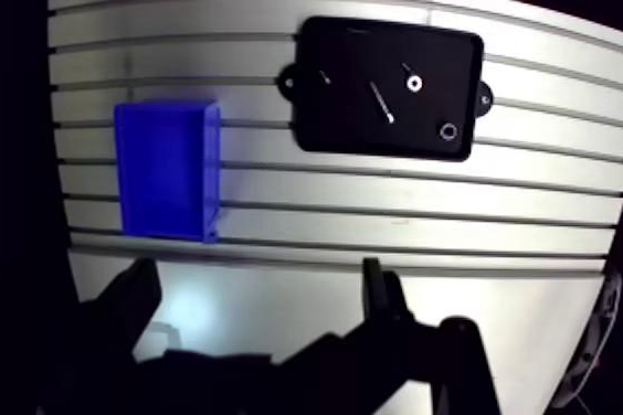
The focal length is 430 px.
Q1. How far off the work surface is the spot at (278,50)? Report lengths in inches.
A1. 0.0 in

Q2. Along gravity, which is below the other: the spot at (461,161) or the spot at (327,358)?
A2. the spot at (461,161)

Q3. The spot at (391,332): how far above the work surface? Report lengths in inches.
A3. 15.1 in

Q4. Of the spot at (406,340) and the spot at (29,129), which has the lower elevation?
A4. the spot at (29,129)

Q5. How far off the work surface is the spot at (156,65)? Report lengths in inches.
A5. 0.0 in

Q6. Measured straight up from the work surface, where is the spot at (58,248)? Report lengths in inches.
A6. 0.7 in

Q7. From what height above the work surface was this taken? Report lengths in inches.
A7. 18.8 in

